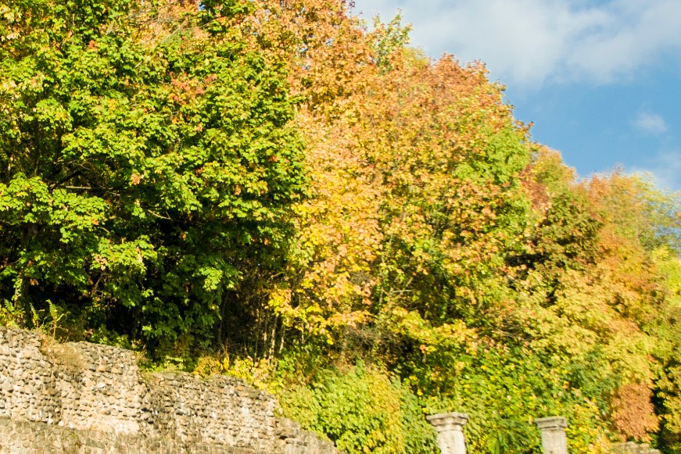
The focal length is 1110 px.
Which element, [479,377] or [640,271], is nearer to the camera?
[479,377]

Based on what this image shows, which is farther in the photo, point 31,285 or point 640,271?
point 640,271

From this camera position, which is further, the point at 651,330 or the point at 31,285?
the point at 651,330

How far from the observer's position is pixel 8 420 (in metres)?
15.3

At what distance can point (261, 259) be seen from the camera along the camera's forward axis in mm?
24294

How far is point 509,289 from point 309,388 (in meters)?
11.5

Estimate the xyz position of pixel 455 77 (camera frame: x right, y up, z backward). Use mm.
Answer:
(4248, 5649, -43324)

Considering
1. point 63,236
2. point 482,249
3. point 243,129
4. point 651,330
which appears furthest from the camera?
point 651,330

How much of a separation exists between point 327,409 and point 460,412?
330 centimetres

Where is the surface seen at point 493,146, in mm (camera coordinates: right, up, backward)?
(4959, 2646, -37894)

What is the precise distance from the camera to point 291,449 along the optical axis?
21.6 metres

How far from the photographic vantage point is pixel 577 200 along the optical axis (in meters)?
39.6

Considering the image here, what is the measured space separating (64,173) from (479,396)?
44.2ft

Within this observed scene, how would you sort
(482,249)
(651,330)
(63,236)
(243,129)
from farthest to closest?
(651,330) → (482,249) → (243,129) → (63,236)

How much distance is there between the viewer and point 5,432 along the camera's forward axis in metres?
15.2

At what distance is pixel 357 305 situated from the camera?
94.6ft

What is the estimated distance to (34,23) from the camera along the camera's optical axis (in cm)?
2182

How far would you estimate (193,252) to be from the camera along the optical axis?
2286 cm

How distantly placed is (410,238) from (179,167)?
8.58 metres

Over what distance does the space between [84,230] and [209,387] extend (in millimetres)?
4001

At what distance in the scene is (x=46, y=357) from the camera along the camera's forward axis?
57.6 ft

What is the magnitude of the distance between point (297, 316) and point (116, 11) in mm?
7804

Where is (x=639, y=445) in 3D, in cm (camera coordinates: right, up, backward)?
(885, -661, -3491)
